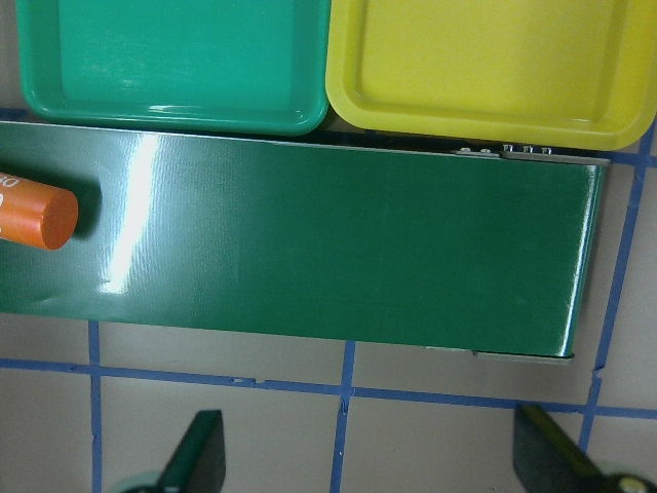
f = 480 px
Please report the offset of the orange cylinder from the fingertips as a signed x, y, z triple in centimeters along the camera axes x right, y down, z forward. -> [-21.9, -8.3, 17.7]
